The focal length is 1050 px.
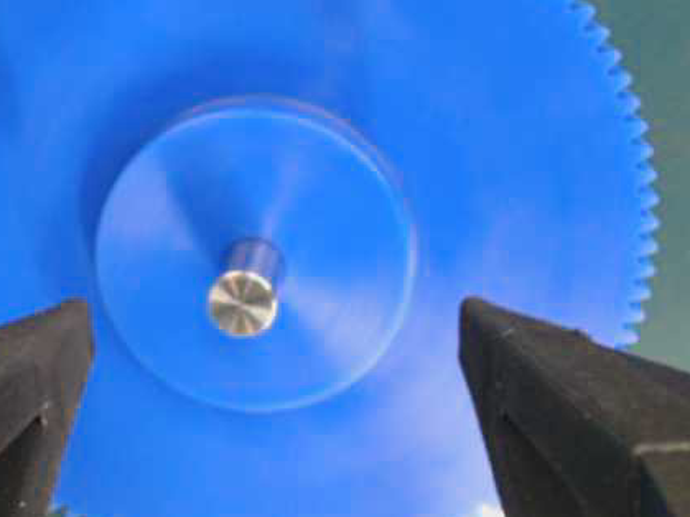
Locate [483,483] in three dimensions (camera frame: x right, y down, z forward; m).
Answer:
(0.029, 0.048, 0.223)

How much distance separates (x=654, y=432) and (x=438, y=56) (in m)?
0.107

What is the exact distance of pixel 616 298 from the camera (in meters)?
0.210

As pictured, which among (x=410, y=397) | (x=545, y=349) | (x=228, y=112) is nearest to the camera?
(x=545, y=349)

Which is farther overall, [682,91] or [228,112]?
[682,91]

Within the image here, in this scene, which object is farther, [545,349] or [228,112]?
[228,112]

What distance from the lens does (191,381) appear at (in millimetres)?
205

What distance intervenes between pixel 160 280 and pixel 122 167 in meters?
0.023

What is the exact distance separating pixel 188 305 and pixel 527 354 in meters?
0.087

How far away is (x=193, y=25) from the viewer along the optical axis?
192mm

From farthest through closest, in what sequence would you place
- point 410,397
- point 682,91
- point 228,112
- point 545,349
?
1. point 682,91
2. point 410,397
3. point 228,112
4. point 545,349

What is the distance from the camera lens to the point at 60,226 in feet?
0.671

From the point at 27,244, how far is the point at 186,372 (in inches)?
1.61

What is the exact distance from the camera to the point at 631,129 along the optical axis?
0.200 m

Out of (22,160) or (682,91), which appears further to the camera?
(682,91)

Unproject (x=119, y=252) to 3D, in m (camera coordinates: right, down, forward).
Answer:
(-0.043, -0.001, 0.197)

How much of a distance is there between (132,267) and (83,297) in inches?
0.70

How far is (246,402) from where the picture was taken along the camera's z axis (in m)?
0.207

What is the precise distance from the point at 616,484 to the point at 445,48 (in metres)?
0.109

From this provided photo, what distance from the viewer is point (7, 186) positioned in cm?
20.2

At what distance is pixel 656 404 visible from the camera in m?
0.111

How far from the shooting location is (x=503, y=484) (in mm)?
143

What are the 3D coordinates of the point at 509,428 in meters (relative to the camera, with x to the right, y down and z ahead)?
(0.022, 0.023, 0.143)
